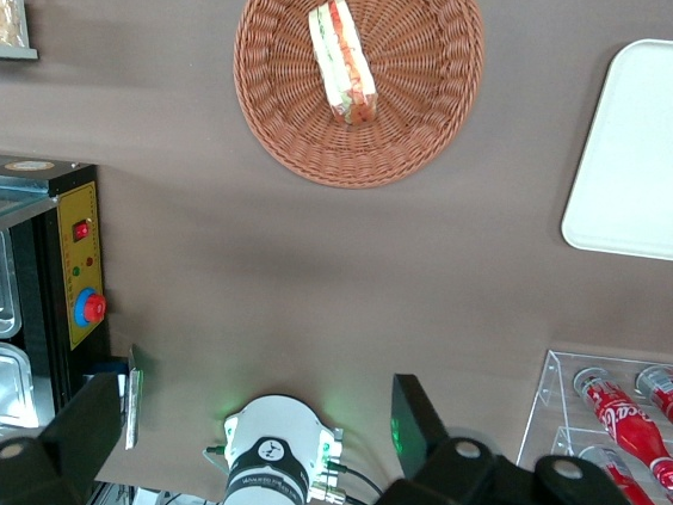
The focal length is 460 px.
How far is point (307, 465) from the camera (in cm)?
67.5
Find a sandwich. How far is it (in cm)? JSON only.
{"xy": [341, 60], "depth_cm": 50.7}
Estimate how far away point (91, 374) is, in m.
0.739
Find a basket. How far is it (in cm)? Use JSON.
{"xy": [269, 108], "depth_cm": 60.4}
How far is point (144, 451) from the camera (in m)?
0.864
